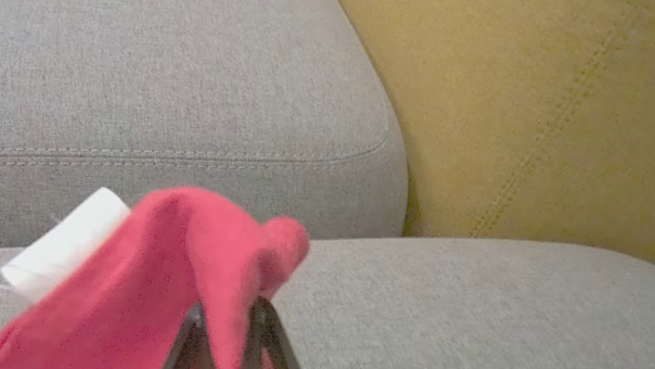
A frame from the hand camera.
The yellow backrest @ (614, 34) — depth? -> 34.1 cm
am i right that point (163, 321) is further from camera than point (590, 14) -> no
For this image, determine the depth of point (534, 98). -> 37.8 cm
Would you say point (149, 303) is behind point (193, 32), depth-wise, from the camera's view? -> no
For this image, determine the depth of point (72, 10). -> 38.2 cm
Range to point (483, 199)? -> 42.1 cm
